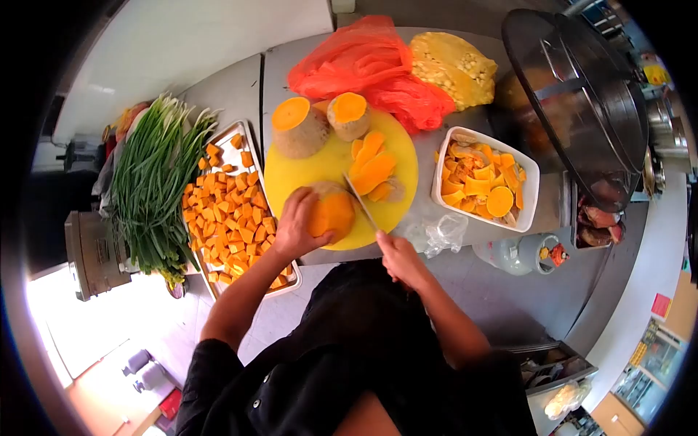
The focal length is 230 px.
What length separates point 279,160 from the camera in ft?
1.829

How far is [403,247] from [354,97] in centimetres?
35.1

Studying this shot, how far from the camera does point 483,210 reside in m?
0.546

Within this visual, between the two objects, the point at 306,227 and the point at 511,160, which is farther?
the point at 511,160

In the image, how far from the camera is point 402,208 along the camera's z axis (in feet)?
1.911

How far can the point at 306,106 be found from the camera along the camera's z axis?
0.440 m

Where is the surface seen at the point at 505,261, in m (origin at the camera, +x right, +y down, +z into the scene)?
(0.726, 0.150, 1.000)

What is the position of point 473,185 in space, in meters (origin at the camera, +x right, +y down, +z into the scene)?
(0.269, -0.118, 0.510)

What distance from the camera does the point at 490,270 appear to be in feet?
4.712

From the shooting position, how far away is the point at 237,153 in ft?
2.034

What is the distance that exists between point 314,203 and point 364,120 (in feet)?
0.734

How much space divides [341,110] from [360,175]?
0.172m

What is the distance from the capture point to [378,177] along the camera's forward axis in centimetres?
55.2

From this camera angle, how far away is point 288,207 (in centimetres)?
43.1

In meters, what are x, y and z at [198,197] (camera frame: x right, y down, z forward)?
(-0.575, -0.121, 0.605)

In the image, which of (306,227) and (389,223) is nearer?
(306,227)

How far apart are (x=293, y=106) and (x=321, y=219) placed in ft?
0.927

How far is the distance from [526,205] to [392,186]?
0.420 metres

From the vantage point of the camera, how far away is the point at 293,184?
589 millimetres

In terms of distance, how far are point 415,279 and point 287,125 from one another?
43.2cm
